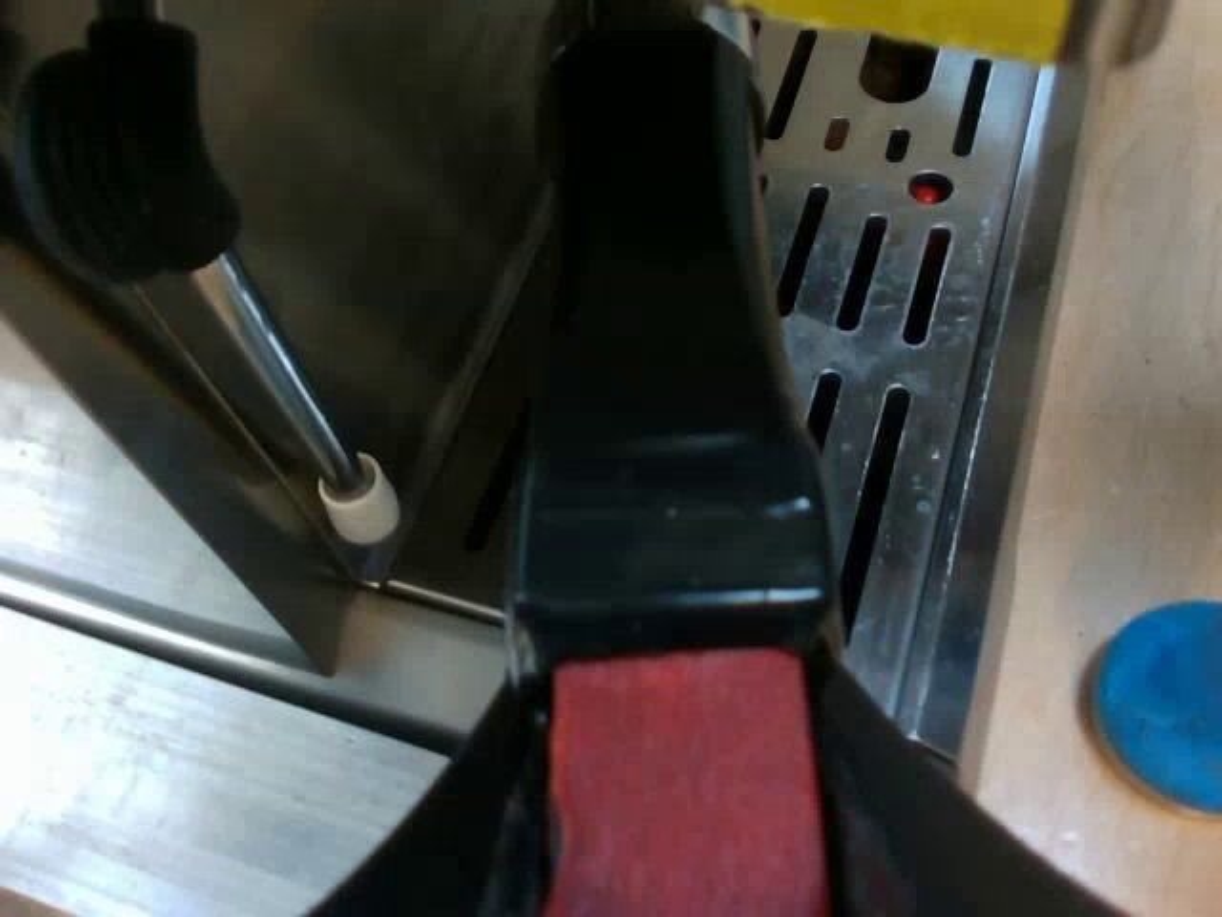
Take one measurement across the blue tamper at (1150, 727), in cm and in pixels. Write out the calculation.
Real span ≈ 4.5 cm
Endpoints: (1150, 610), (1150, 801)
Span in pixels = 801 − 610 = 191 px
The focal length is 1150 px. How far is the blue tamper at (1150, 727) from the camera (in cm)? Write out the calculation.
Distance from the camera = focal length × real span ÷ span in pixels = 1150 × 4.5 ÷ 191 = 27.1 cm
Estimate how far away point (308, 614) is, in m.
0.231
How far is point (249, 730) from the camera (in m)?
0.237
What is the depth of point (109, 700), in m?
0.242
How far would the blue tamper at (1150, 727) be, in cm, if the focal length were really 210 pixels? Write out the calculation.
Distance from the camera = focal length × real span ÷ span in pixels = 210 × 4.5 ÷ 191 = 4.9 cm
